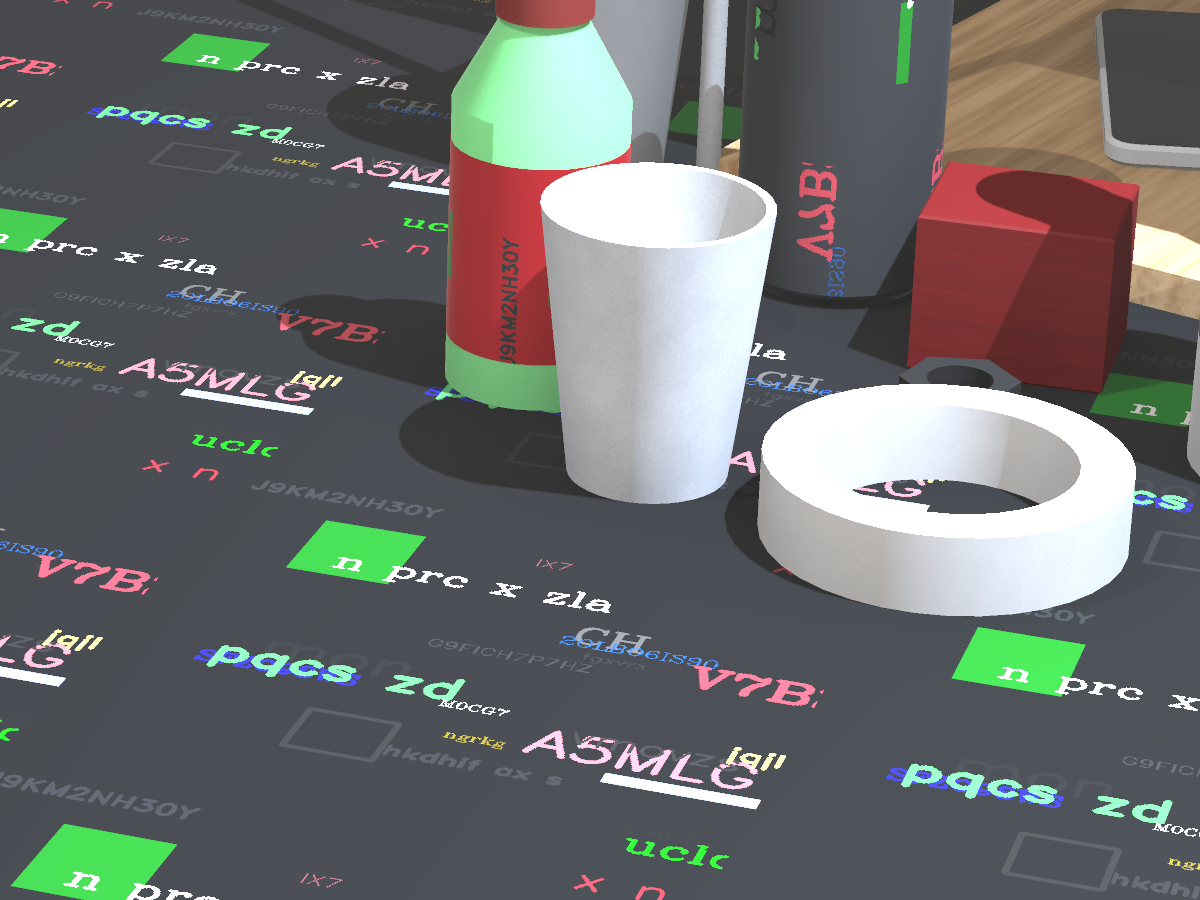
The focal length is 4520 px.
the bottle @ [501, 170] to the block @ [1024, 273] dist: 0.17 metres.
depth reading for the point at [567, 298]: 1.30 metres.
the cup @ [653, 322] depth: 1.29 metres.
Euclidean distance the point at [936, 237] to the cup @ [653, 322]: 0.14 metres.
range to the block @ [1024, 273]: 1.40 metres.
